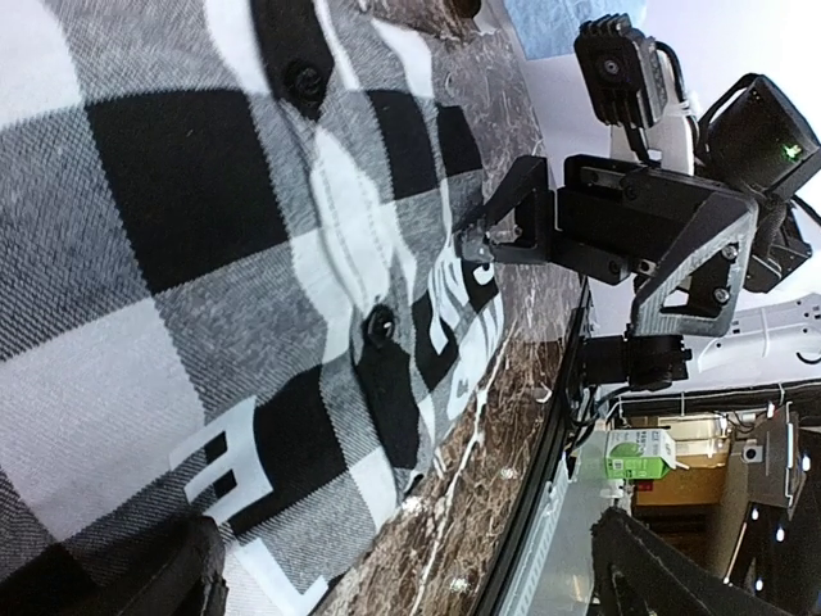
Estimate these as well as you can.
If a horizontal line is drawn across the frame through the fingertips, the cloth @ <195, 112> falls above it.
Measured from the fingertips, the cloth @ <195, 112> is 10.8 cm away.
